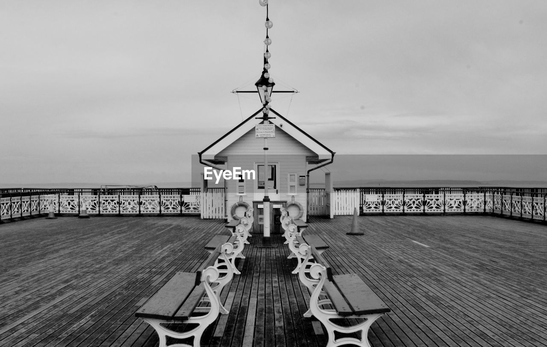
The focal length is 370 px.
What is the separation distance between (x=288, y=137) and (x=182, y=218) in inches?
240

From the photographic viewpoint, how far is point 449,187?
2047 centimetres

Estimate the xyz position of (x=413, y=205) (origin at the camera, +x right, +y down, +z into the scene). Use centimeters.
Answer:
(706, 160, 1859)

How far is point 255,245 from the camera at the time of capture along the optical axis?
10000 millimetres

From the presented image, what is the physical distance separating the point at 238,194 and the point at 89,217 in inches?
292

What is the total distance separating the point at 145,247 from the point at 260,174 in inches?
265

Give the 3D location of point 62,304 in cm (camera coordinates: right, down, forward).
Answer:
(-298, 185, 522)

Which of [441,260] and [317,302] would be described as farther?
[441,260]

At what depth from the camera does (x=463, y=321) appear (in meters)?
4.61

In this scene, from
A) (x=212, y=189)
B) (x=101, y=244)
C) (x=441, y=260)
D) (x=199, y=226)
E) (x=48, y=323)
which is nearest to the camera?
(x=48, y=323)

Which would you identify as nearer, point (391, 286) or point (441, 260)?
point (391, 286)

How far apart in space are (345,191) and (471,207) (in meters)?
6.42

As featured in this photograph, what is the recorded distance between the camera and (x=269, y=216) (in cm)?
1095

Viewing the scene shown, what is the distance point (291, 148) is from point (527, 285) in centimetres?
1004

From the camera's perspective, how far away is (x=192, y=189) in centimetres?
1831

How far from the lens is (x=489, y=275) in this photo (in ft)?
22.4

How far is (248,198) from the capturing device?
48.8 ft

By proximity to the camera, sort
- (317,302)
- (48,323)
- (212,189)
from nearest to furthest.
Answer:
(317,302)
(48,323)
(212,189)

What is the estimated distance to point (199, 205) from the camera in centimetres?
1767

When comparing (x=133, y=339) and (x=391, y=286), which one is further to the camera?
(x=391, y=286)

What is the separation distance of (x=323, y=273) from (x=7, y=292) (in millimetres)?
5098

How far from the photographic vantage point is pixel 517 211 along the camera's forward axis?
16.5 metres

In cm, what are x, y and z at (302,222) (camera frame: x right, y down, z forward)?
(71, 122, 913)
